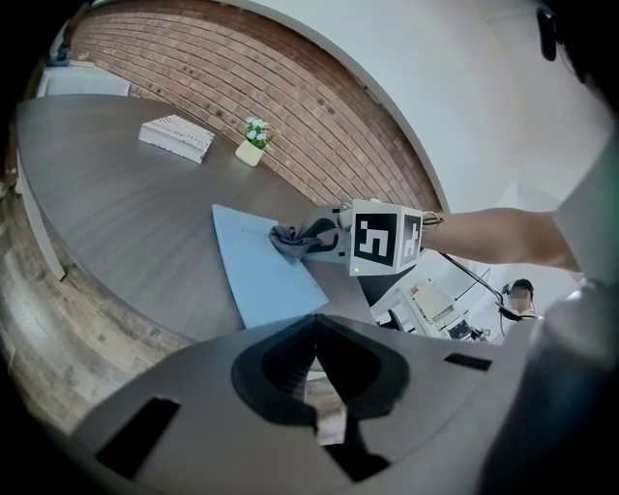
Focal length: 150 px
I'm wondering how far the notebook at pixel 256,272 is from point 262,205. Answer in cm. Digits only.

23.0

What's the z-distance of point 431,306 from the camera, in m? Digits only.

0.953

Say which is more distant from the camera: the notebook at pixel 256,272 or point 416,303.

point 416,303

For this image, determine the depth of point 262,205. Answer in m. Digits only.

0.366

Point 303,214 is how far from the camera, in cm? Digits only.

56.1

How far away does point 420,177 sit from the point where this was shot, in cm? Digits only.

80.6

